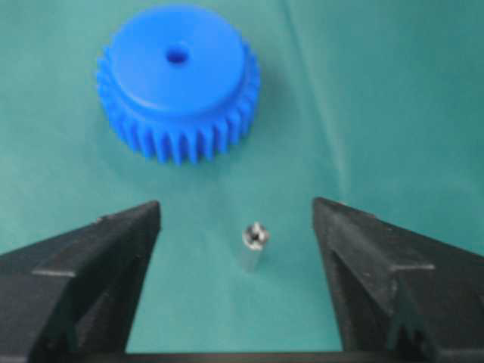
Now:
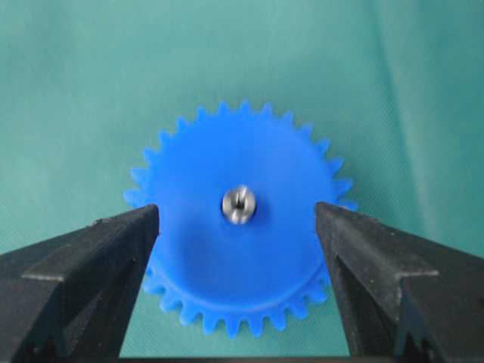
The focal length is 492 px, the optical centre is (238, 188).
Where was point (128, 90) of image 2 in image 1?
[105, 26]
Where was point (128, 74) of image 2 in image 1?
[105, 17]
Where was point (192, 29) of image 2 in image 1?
out of view
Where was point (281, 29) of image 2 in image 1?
out of view
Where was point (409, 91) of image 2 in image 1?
[295, 25]
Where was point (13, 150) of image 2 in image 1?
[21, 62]
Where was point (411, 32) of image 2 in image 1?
out of view
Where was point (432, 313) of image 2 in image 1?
on the gripper
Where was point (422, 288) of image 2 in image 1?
on the gripper
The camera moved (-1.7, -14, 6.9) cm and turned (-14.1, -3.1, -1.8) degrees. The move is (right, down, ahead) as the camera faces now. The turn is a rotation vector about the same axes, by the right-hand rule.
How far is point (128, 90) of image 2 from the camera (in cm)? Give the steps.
Match in image 1: (105, 26)
Lens distortion: small
With the camera's turn undone = (105, 26) rotated by (14.1, 3.1, 1.8) degrees = (126, -124)
Disparity in y = -124 - 90 = -214 px
Pixels from centre = -124 - 188 = -312 px
Depth = (focal length * move down - pixels from centre * move ahead) / disparity = (492 * (-14) - (-312) * 6.9) / (-214) = (-6888 - (-2152.8)) / (-214) = -4735.2 / (-214) = 22.1 cm
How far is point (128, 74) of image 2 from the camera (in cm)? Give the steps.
Match in image 1: (105, 17)
Lens distortion: small
With the camera's turn undone = (105, 17) rotated by (14.1, 3.1, 1.8) degrees = (126, -135)
Disparity in y = -135 - 74 = -209 px
Pixels from centre = -135 - 188 = -323 px
Depth = (focal length * move down - pixels from centre * move ahead) / disparity = (492 * (-14) - (-323) * 6.9) / (-209) = (-6888 - (-2228.7)) / (-209) = -4659.3 / (-209) = 22.3 cm
